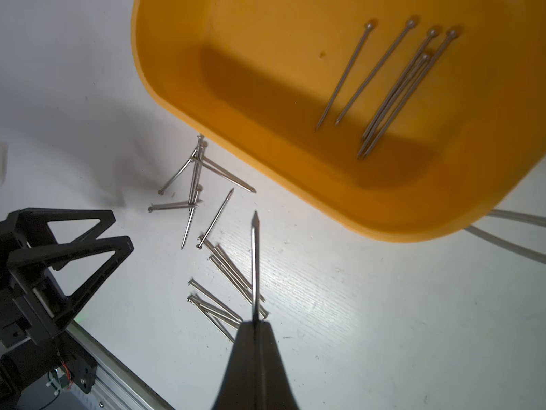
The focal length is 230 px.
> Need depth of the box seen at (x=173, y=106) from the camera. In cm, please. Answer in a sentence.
The distance from the camera to the box seen at (x=173, y=106) is 15.2 centimetres.
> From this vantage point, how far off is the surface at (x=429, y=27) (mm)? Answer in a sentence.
Relative to the camera, the surface at (x=429, y=27) sits at a depth of 159 millimetres.
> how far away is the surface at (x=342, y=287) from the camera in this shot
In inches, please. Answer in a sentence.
Measured from the camera, the surface at (x=342, y=287) is 8.4 inches away.
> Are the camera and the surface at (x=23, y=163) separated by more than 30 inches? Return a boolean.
false
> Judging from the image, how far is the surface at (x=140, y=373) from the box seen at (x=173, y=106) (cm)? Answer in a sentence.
Taking depth into account, the surface at (x=140, y=373) and the box seen at (x=173, y=106) are 36.6 centimetres apart.
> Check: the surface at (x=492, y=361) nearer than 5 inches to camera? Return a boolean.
false
